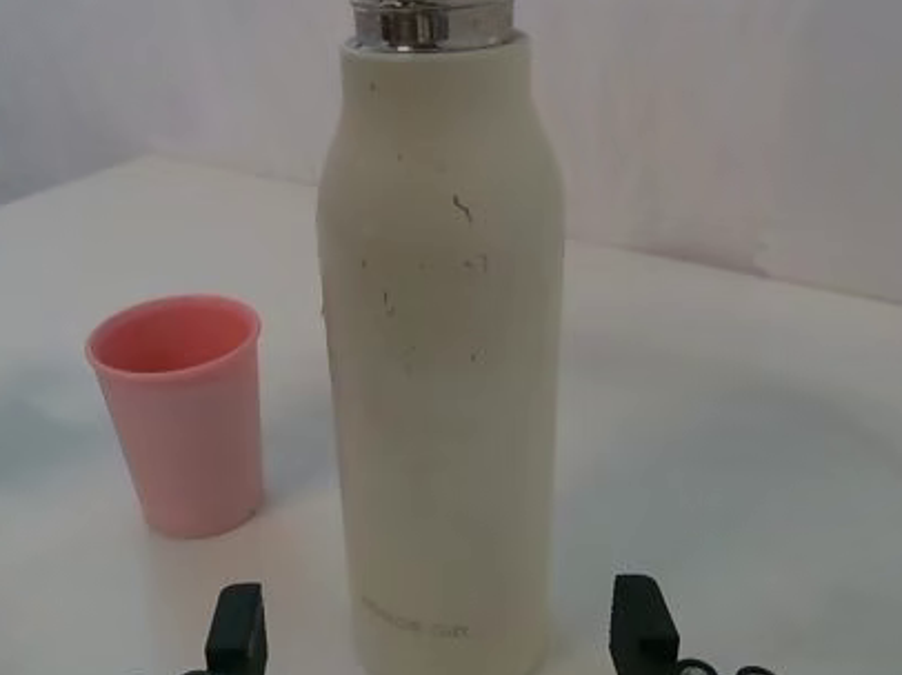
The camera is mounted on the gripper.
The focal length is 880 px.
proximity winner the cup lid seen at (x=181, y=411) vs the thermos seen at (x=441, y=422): the thermos
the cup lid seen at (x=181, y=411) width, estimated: 5.6 centimeters
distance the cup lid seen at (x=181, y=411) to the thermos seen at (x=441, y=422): 13.1 centimeters
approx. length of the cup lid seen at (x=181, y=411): 10.1 centimeters
